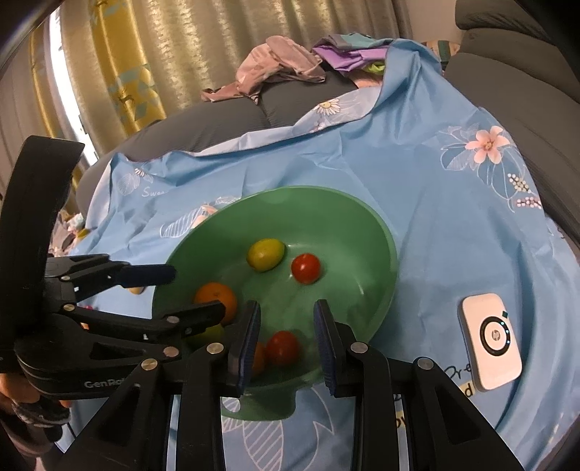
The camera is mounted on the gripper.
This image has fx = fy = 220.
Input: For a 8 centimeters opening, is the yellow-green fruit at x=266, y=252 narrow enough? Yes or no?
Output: Yes
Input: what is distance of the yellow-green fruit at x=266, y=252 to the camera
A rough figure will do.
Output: 25 centimeters
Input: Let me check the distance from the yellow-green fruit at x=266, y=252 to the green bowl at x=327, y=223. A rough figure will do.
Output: 7 centimeters
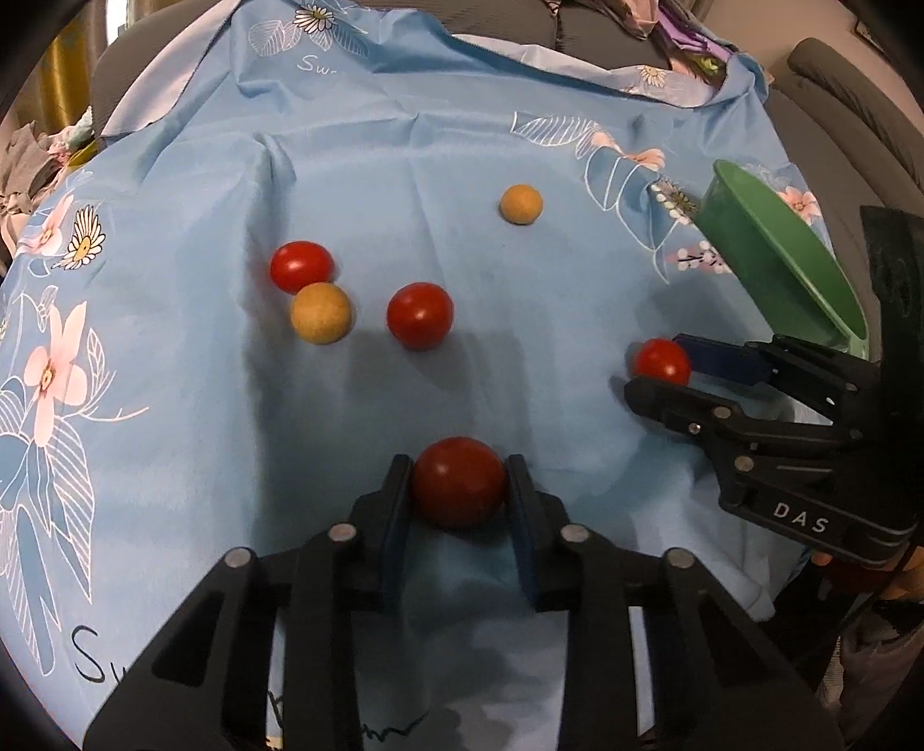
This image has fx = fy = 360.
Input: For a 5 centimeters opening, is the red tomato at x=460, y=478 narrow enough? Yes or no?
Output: Yes
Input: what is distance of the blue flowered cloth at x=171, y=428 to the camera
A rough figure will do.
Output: 11 centimeters
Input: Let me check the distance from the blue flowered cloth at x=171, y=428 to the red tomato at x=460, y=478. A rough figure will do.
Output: 12 centimeters
